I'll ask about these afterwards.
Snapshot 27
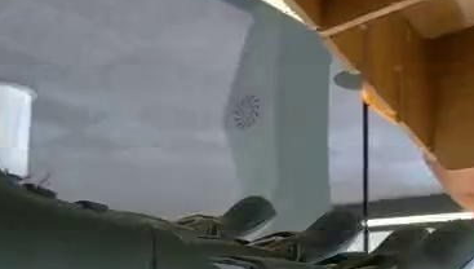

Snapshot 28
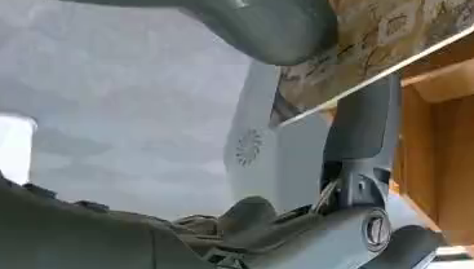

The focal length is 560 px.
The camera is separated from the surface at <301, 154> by one hundred thirty-seven centimetres.
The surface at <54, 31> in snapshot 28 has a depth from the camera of two hundred three centimetres.
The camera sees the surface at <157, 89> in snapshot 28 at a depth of two hundred forty-eight centimetres.
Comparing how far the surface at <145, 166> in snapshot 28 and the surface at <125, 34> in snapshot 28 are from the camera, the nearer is the surface at <125, 34> in snapshot 28.
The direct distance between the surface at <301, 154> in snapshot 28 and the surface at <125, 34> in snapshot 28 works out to ninety-two centimetres.
